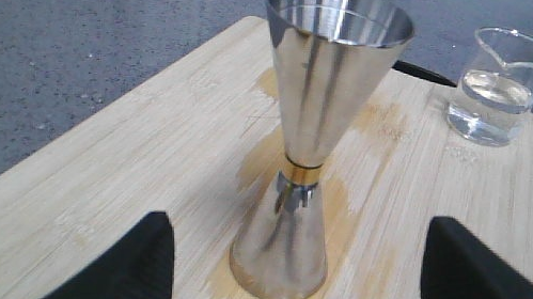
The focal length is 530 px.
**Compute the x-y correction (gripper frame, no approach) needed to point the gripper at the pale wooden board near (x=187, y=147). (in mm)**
left: 57 mm, then down: 46 mm

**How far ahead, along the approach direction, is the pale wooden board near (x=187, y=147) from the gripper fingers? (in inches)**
5.8 in

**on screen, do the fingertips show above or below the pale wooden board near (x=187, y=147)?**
below

